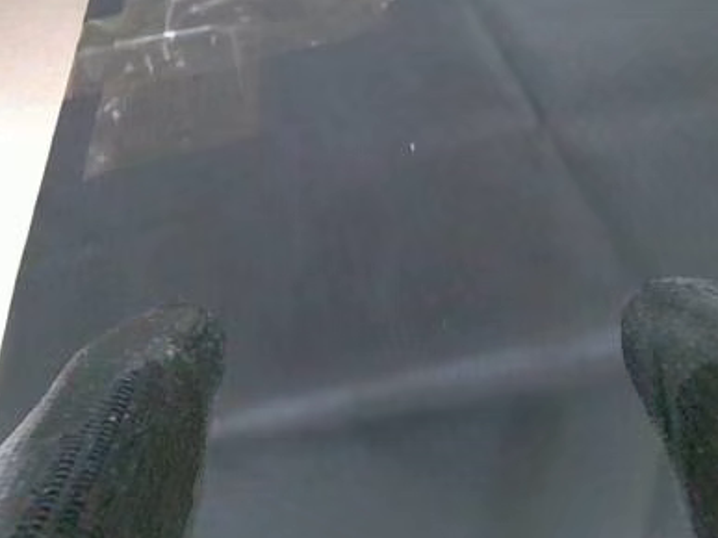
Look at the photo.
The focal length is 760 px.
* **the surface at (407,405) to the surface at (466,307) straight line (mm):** 39
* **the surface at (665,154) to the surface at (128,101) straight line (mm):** 251
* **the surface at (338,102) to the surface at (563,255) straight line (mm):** 132
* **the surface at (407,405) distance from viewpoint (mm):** 242
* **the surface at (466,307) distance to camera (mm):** 255
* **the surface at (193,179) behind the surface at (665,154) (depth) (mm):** 43
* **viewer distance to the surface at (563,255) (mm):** 262
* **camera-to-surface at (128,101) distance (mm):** 373
